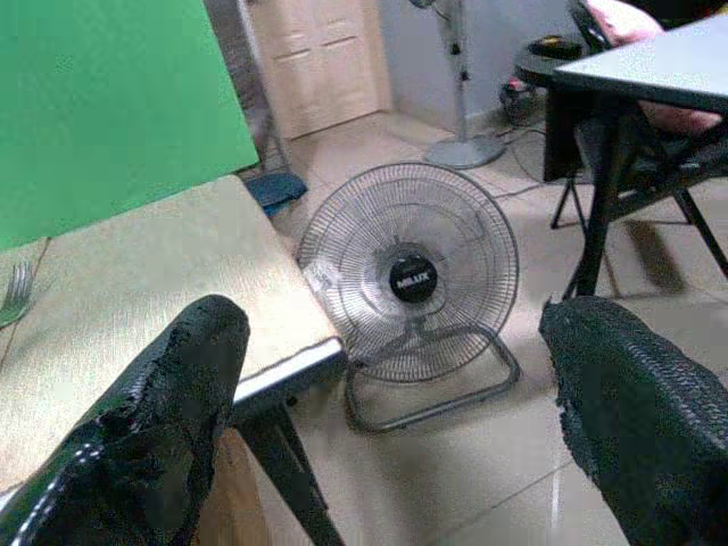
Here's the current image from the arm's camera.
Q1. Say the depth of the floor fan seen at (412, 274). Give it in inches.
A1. around 32.1 inches

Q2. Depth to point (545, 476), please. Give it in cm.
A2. around 80.3 centimetres

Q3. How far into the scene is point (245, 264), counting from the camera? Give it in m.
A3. around 0.362 metres

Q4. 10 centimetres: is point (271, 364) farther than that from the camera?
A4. yes

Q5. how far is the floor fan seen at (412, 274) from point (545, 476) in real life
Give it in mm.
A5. around 422 millimetres

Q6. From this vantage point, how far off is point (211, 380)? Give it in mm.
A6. around 80 millimetres

